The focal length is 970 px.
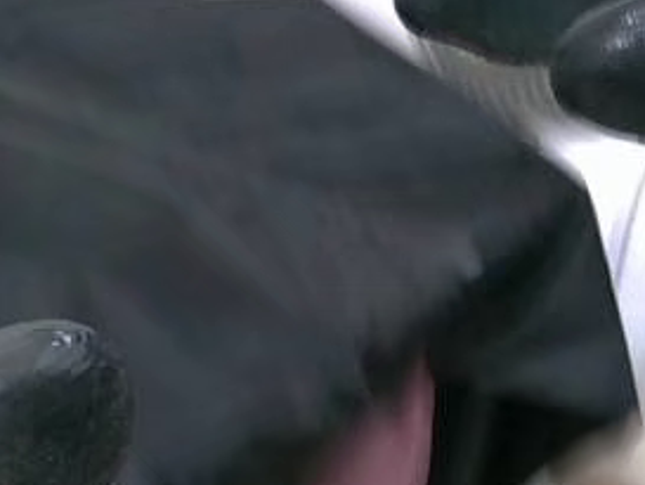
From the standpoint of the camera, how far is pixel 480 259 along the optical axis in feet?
1.358

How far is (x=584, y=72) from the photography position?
0.514ft

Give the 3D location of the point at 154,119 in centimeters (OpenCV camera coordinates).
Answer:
(-8.0, -5.9, 47.0)

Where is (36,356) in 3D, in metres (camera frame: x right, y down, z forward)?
(-0.026, 0.010, 0.087)

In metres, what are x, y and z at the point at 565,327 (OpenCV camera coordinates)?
(0.118, 0.041, 0.465)

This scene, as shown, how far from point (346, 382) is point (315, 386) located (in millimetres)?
15

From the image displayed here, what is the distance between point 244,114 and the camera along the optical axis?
48.4cm

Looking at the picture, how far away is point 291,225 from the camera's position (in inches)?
15.82

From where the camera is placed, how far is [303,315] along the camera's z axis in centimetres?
35.1

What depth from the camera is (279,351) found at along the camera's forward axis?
0.331 metres

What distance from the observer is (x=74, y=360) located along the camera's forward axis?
3.57 inches

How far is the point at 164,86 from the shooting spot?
0.499 m

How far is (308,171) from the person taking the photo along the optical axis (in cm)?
44.6
